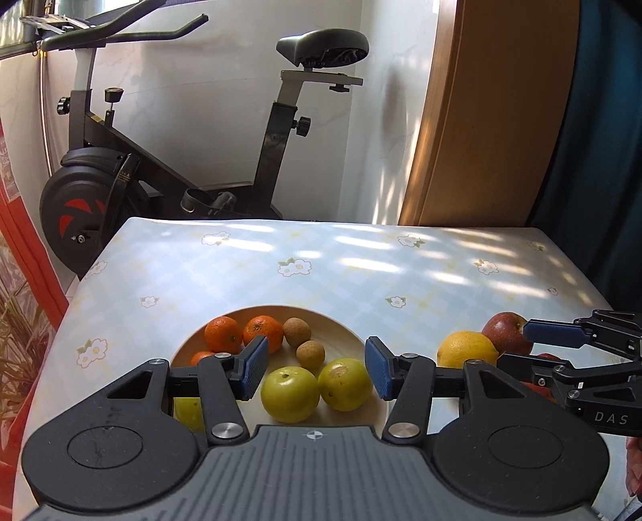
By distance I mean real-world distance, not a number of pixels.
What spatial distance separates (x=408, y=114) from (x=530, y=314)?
1.490 ft

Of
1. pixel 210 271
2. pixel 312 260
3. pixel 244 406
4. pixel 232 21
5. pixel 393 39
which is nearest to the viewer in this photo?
pixel 244 406

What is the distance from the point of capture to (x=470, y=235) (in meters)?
0.510

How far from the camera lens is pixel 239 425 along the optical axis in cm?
6.1

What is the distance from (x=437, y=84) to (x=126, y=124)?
102.1cm

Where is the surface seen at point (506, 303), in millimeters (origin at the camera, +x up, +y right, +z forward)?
(-49, 275, 370)

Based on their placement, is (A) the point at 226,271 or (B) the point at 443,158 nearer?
(A) the point at 226,271

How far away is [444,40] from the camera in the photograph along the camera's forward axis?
1.139 feet

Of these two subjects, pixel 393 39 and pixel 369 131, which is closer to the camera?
pixel 393 39

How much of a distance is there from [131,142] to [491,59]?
86.0 cm

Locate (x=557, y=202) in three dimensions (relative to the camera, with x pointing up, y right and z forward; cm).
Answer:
(16.0, 56.7, 52.1)

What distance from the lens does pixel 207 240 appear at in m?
0.432

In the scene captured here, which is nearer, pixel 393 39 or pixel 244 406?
pixel 244 406

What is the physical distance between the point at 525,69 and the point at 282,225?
53.8 centimetres

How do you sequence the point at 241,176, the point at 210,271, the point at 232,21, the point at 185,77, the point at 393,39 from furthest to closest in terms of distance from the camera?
the point at 241,176 > the point at 185,77 > the point at 232,21 > the point at 393,39 > the point at 210,271

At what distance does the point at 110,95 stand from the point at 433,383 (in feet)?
2.870

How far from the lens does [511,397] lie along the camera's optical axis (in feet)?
0.223

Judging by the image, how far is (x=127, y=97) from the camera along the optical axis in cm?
76.4

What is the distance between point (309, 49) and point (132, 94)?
711mm

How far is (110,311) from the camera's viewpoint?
0.998ft

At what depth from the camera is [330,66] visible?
627 mm

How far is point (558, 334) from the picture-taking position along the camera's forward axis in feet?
0.559

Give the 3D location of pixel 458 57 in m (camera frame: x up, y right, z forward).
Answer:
(0.337, 0.223, 0.342)
